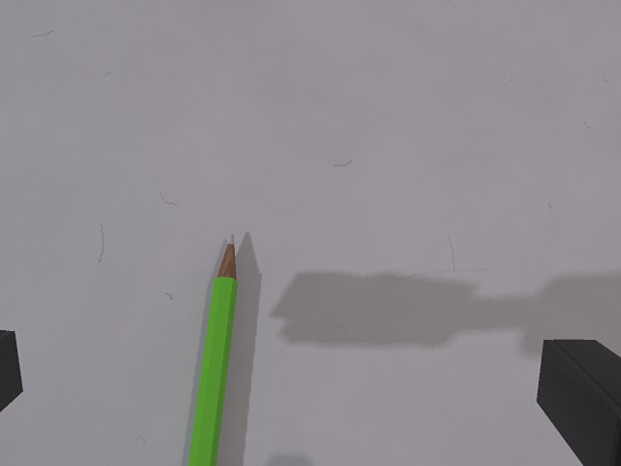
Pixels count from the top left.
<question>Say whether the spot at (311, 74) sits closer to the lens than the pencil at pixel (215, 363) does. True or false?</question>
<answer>false</answer>
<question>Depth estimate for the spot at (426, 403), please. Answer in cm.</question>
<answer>18.1 centimeters</answer>
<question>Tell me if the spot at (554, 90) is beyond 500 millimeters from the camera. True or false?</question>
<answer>false</answer>
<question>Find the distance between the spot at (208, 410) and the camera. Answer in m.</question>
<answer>0.157 meters</answer>
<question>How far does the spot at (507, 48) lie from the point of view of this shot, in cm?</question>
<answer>26.3 centimeters</answer>
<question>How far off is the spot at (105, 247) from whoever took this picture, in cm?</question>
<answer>17.8 centimeters</answer>
